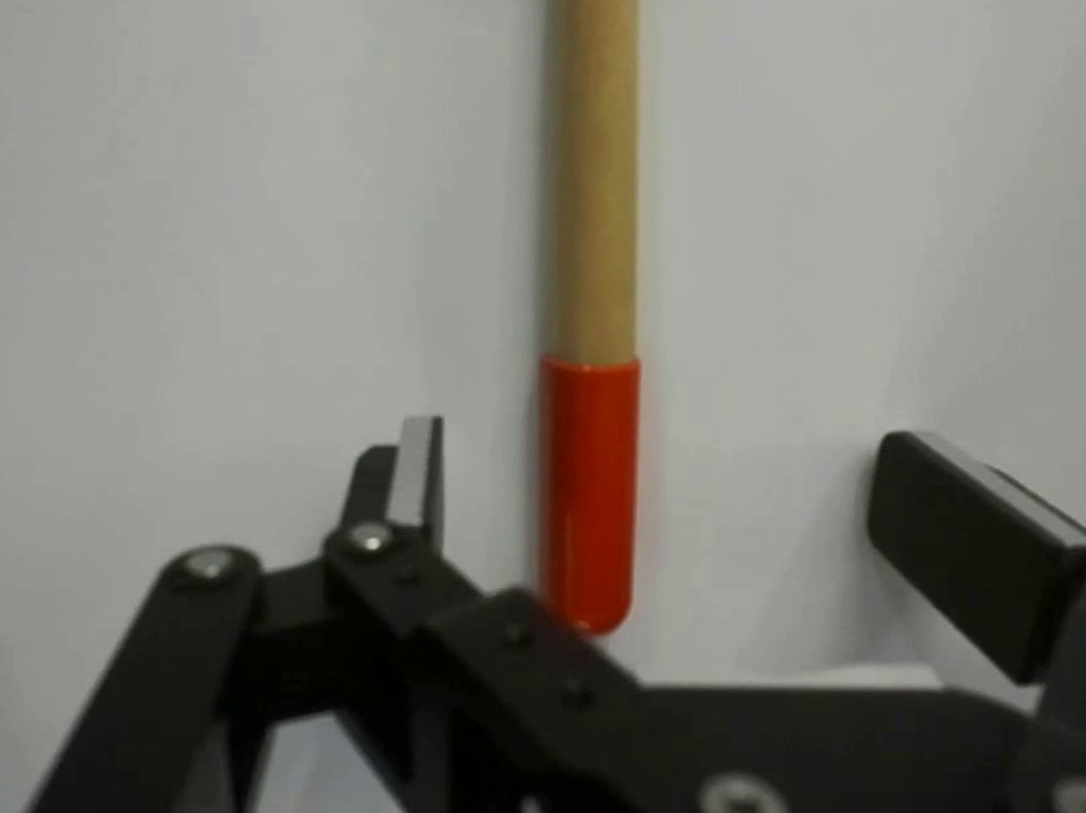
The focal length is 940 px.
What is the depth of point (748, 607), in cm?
18.2
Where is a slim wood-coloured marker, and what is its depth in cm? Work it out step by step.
Location: (591, 367)
Endpoints: (553, 262), (635, 262)
Size in pixels = 635 − 553 = 82 px
Physical size ≈ 1.4 cm
Depth = focal length × physical size ÷ size in pixels = 940 × 1.4 ÷ 82 = 16.0 cm
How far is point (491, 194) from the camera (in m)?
0.173
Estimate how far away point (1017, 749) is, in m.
0.078
